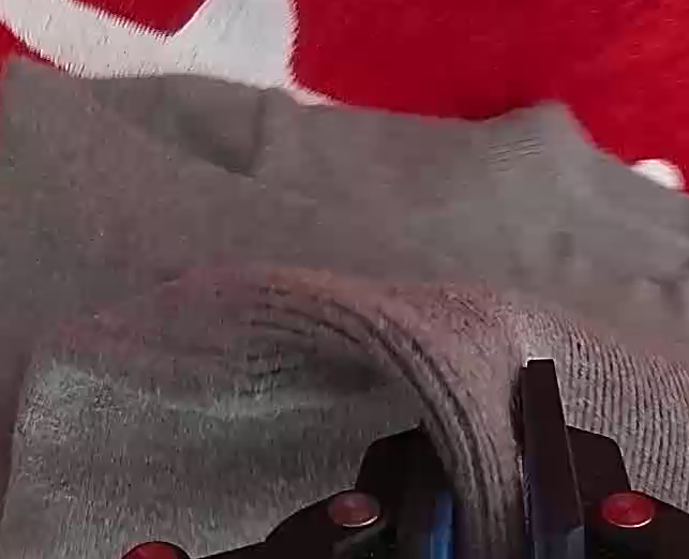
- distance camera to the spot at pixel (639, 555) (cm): 7.0
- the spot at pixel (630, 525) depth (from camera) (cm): 7.4
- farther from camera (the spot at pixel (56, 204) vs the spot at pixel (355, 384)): spot at pixel (56, 204)
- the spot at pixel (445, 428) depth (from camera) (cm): 9.9
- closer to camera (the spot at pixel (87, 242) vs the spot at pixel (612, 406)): spot at pixel (612, 406)
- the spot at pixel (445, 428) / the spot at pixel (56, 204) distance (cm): 14.5
